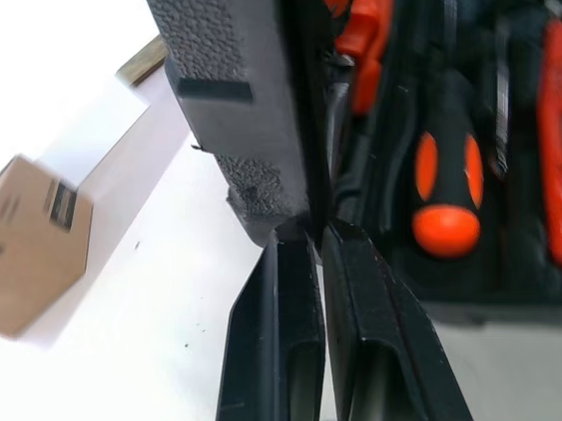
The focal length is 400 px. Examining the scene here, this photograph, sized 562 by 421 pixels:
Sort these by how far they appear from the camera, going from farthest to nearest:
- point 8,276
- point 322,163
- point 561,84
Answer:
point 8,276, point 561,84, point 322,163

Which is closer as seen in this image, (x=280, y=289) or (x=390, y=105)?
(x=280, y=289)

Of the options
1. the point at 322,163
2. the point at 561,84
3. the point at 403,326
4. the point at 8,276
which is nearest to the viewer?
the point at 403,326

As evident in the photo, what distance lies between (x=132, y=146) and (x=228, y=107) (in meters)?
0.284

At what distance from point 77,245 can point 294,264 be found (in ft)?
0.771

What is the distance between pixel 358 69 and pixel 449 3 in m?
0.078

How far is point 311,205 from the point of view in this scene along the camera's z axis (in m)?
0.103

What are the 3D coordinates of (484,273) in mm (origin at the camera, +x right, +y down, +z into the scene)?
(57, 18, 109)

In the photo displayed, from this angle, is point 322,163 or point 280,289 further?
point 322,163

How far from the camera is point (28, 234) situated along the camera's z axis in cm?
23.9

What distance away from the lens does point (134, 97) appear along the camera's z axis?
1.244 feet

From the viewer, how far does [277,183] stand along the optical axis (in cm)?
9.7

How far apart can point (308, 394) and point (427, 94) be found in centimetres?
12.0

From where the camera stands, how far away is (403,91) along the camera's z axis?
0.495 ft

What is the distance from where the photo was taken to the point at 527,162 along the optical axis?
0.396 ft

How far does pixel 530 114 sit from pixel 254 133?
0.328 ft

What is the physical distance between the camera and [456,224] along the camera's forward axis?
0.364 feet

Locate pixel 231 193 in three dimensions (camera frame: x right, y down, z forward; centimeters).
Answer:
(-1.4, -0.5, 11.0)

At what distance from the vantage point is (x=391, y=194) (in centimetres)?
13.0

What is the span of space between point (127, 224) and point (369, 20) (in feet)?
0.650

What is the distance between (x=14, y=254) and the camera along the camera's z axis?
0.790ft

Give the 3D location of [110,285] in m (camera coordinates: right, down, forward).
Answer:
(-0.102, 0.045, 0.235)

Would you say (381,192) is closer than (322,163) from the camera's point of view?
No
